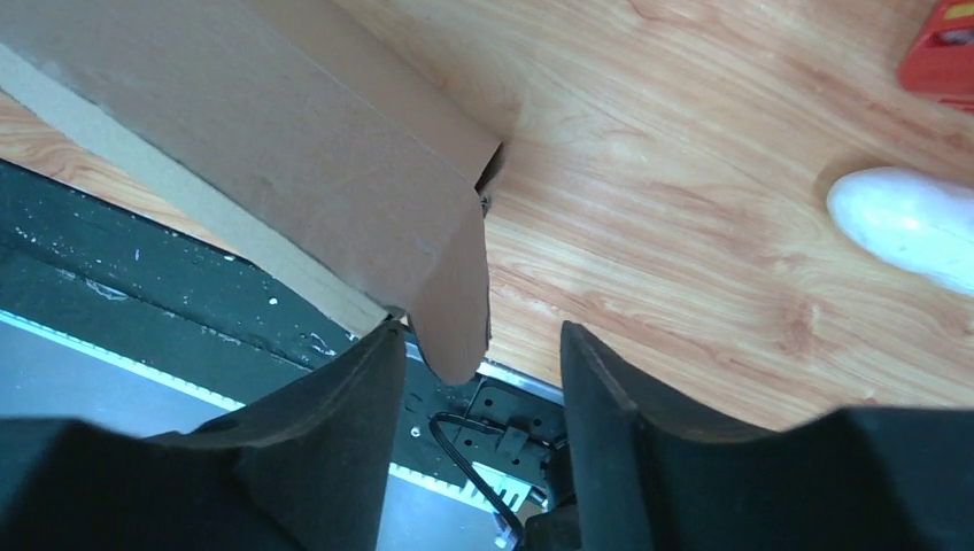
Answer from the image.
Q1. The cardboard at pixel (231, 138) gets reached by a sideways scan starting at the image centre if the scan goes which way, left or right?
A1. left

Q2. Does the part of the cardboard at pixel (231, 138) fall inside the left half of the frame?
A2. yes

